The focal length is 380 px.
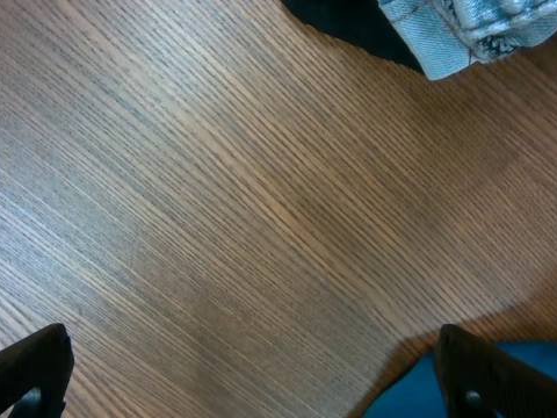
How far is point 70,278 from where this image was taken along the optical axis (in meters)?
0.182

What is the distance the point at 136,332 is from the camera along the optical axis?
188 millimetres

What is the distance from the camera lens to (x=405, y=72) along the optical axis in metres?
0.172

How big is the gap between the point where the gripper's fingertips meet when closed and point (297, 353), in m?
0.106

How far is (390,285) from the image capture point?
0.187 m

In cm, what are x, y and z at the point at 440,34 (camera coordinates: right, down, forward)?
(5.2, -5.6, 12.3)

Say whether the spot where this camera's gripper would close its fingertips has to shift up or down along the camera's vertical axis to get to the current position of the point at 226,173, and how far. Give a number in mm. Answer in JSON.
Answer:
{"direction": "up", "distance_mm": 51}

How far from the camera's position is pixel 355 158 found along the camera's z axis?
0.581 ft

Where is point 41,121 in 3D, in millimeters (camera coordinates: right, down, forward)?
(-111, -41, 169)

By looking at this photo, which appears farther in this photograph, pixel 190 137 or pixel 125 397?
pixel 125 397

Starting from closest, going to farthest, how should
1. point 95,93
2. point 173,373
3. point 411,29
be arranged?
1. point 411,29
2. point 95,93
3. point 173,373

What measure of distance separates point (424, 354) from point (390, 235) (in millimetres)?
65

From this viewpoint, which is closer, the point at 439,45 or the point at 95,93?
the point at 439,45

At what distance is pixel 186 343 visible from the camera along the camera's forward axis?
189mm

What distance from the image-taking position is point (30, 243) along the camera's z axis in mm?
178

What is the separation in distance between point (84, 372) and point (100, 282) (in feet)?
0.168

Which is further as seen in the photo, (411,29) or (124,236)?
(124,236)

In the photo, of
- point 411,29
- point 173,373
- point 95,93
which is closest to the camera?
point 411,29

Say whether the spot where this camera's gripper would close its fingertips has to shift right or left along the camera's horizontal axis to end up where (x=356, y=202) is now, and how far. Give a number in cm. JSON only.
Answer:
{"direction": "right", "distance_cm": 4.3}

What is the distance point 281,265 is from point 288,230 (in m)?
0.018

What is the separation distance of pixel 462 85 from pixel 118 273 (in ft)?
0.603

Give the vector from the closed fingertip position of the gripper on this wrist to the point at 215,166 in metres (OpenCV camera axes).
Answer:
(-0.023, -0.054, 0.081)

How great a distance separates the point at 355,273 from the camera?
0.610ft

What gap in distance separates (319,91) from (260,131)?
3.2 centimetres

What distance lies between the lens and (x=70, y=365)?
0.303 feet

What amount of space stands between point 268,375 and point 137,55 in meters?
0.168

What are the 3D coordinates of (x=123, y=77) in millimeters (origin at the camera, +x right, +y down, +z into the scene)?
(-71, -60, 167)
